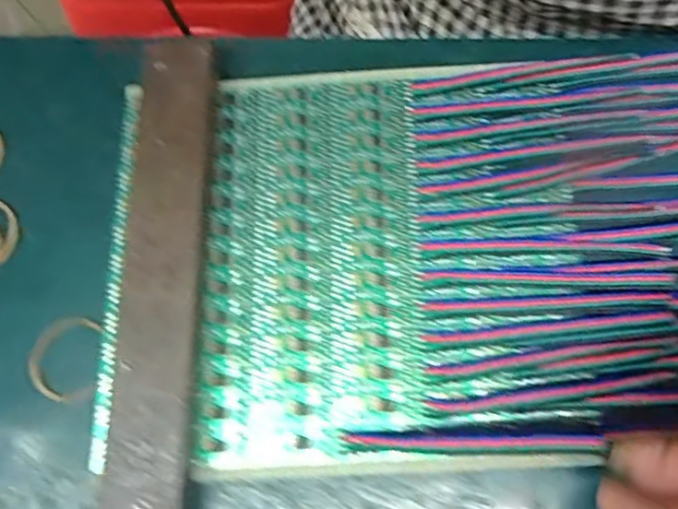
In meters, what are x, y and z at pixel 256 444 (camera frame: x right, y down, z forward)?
(-0.030, 0.071, 0.265)

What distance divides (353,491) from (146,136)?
0.164m

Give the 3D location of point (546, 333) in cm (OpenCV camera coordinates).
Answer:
(8.3, 3.0, 25.2)

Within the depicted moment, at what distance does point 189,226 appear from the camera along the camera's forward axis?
0.266 m

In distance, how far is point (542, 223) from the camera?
25.8 centimetres

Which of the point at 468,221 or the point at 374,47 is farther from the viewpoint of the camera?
the point at 374,47

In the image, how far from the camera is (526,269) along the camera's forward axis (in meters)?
0.258

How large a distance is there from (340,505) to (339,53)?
191 millimetres

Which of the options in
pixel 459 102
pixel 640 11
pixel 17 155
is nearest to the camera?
pixel 640 11

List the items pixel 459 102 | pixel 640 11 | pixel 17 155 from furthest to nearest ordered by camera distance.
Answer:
pixel 17 155
pixel 459 102
pixel 640 11

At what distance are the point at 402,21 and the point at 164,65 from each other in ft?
0.452

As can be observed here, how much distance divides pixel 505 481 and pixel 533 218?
10.1cm

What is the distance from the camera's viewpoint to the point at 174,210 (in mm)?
267

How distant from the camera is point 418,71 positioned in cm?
27.9

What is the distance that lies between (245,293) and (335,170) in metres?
0.063

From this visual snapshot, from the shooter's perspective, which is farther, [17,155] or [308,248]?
[17,155]

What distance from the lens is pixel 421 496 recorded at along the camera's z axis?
0.831ft

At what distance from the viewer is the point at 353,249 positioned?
270mm

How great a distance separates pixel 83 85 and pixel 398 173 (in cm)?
15.2

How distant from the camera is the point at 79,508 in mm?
272

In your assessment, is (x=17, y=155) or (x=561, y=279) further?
(x=17, y=155)

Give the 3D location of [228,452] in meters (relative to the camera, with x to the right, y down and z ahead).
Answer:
(-0.041, 0.074, 0.266)

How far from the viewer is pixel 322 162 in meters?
0.278
